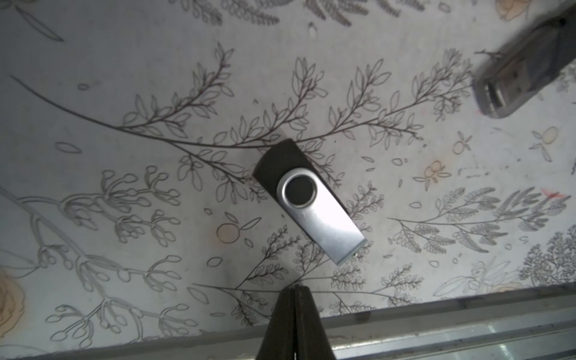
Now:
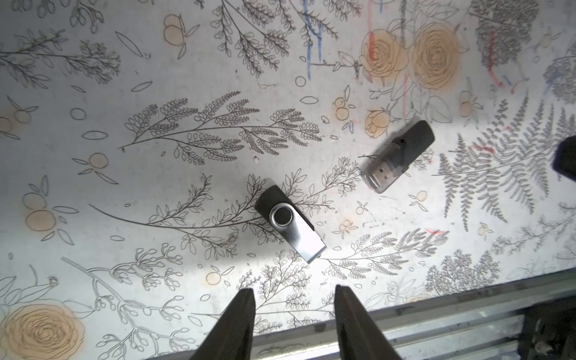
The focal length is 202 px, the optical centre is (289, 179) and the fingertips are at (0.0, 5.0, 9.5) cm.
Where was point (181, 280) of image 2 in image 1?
[177, 231]
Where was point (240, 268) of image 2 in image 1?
[270, 222]
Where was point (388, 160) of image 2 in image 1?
[530, 57]
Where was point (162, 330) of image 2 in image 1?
[147, 305]
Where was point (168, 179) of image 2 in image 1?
[157, 45]
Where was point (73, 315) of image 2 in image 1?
[4, 272]
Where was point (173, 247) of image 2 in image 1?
[165, 174]
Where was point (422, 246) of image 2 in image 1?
[530, 215]
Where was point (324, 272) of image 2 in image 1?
[392, 240]
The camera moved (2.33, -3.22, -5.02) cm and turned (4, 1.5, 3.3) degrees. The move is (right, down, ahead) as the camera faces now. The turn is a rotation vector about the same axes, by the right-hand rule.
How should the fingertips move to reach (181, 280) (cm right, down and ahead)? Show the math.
Same point in image 1: (177, 231)
Lens distortion: small, but non-square pixels can throw off triangulation
Estimated depth ≈ 12.7 cm
Right of the camera ≈ -6.8 cm
Down from the camera ≈ 5.9 cm
From the fingertips = (right, down, depth) − fingertips = (-6.8, 5.9, 12.7) − (0.0, 5.0, 9.5) = (-6.8, 0.9, 3.2) cm
Between the fingers? no
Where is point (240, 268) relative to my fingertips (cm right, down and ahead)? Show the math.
Same point in image 1: (270, 222)
Lens distortion: small, but non-square pixels can throw off triangulation
Estimated depth ≈ 13.4 cm
Right of the camera ≈ -3.2 cm
Down from the camera ≈ 5.6 cm
From the fingertips = (right, down, depth) − fingertips = (-3.2, 5.6, 13.4) − (0.0, 5.0, 9.5) = (-3.2, 0.6, 3.9) cm
Between the fingers? no
